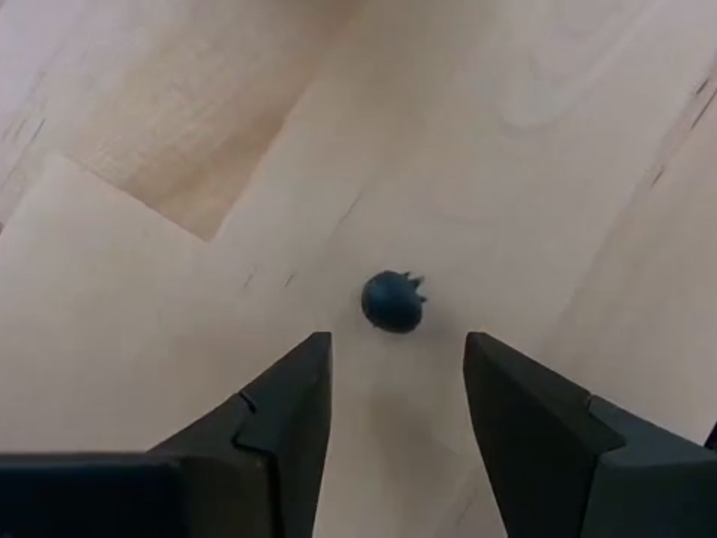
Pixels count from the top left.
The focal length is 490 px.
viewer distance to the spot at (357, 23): 12.6 cm.
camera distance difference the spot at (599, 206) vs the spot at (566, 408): 6.0 cm.
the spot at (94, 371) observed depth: 12.0 cm.
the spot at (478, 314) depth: 12.6 cm.
